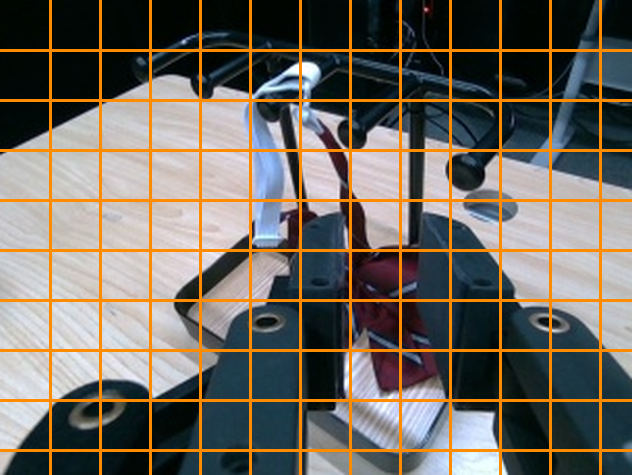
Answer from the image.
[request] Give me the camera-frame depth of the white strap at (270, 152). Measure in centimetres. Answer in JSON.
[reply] {"estimate_cm": 21.2}
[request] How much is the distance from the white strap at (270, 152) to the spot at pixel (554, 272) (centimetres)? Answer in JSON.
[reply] {"estimate_cm": 25.9}
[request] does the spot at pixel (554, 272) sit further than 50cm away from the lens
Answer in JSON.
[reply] {"estimate": false}
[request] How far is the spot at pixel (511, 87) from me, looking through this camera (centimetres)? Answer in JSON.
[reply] {"estimate_cm": 191.1}
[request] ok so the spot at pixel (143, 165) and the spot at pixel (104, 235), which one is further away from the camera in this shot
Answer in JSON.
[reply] {"estimate": "spot at pixel (143, 165)"}
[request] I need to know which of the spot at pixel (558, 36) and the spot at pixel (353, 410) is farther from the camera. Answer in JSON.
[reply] {"estimate": "spot at pixel (558, 36)"}
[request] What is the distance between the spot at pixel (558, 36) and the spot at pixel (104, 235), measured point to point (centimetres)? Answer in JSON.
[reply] {"estimate_cm": 184.8}
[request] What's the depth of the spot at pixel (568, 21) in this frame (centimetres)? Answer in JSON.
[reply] {"estimate_cm": 162.0}
